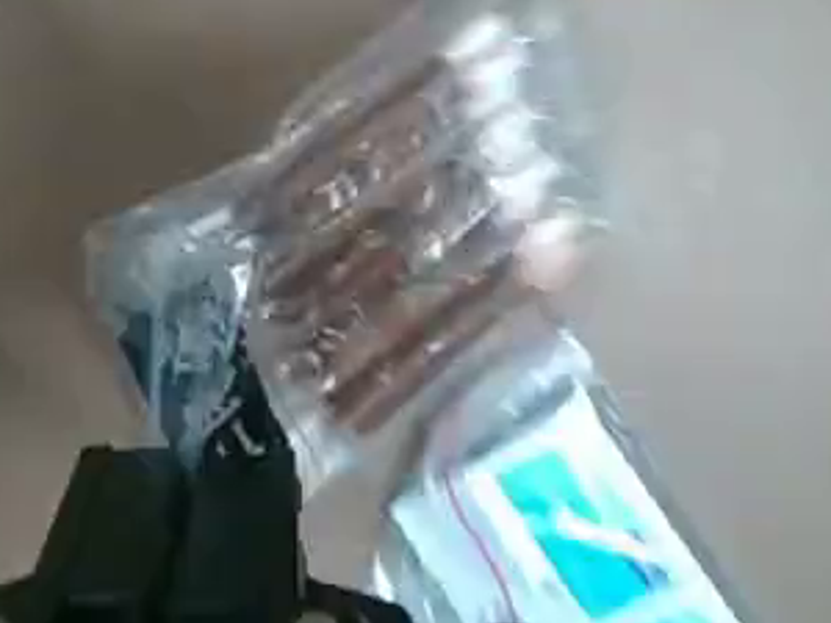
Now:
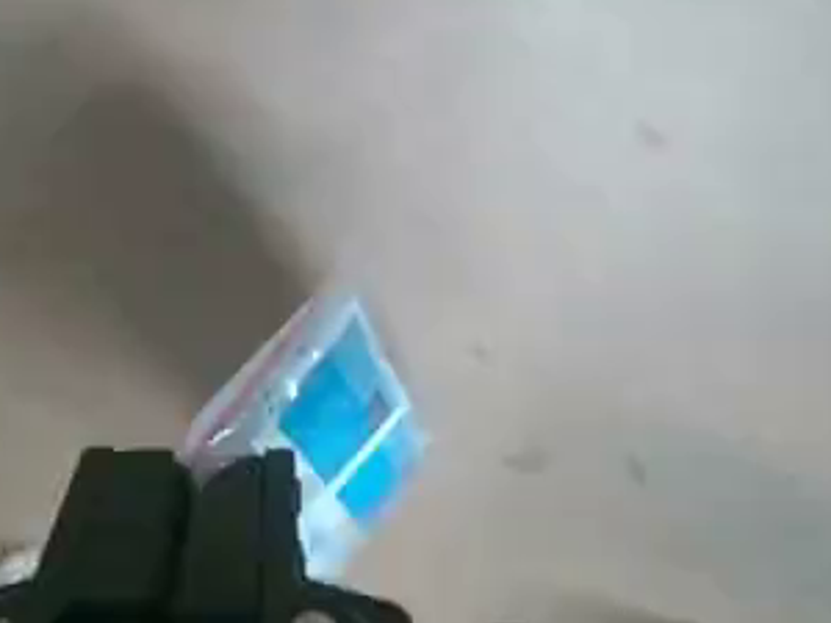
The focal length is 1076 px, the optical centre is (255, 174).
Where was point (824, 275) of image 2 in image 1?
out of view
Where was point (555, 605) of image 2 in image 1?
out of view
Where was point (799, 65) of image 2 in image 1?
out of view
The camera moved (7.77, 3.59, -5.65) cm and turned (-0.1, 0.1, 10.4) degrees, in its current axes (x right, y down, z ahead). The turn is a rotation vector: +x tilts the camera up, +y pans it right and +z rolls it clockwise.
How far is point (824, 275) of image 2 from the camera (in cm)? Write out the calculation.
Same point in image 1: out of view, so can't triangulate
Estimated depth ≈ 29.7 cm
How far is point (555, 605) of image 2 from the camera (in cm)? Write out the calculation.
Same point in image 1: out of view, so can't triangulate
Estimated depth ≈ 32.4 cm
